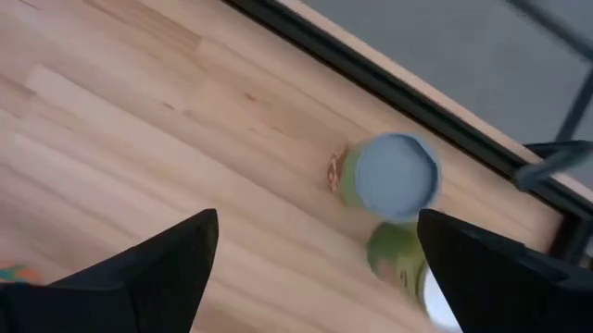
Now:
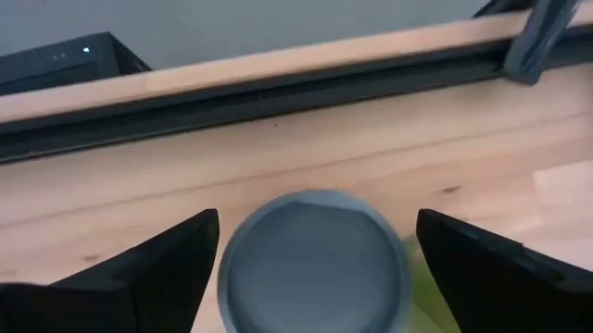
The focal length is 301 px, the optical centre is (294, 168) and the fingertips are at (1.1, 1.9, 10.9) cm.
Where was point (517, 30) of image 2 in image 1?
[532, 162]
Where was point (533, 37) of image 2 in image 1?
[536, 170]
